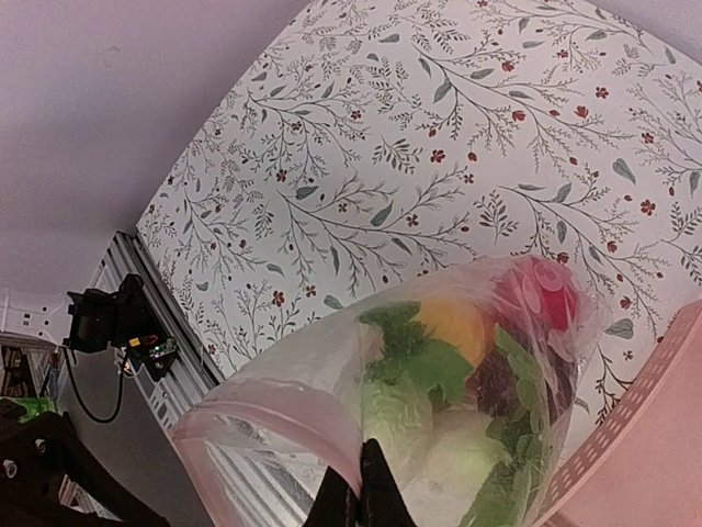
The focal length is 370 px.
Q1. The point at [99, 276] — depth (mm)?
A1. roughly 646mm

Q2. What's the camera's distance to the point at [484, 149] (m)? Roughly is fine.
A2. roughly 0.38m

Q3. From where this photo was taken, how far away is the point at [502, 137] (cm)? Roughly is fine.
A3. roughly 37cm

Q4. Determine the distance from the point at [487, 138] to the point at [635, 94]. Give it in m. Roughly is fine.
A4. roughly 0.19m

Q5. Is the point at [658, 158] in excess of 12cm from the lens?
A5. yes

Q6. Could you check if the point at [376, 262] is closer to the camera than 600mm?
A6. yes

